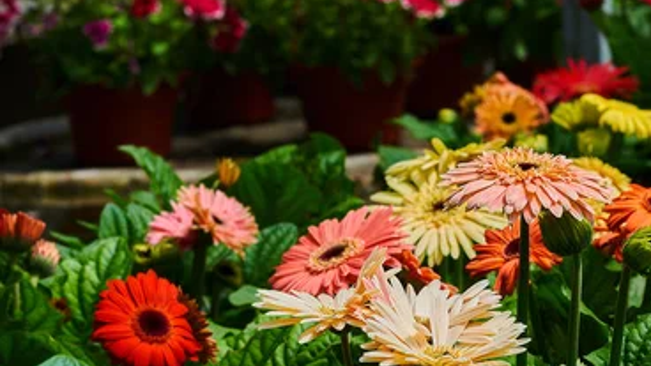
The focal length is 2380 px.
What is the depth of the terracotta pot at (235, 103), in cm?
597.7
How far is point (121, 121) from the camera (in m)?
5.33
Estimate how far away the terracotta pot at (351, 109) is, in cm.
540.6
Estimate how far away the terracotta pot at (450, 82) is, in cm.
609.8
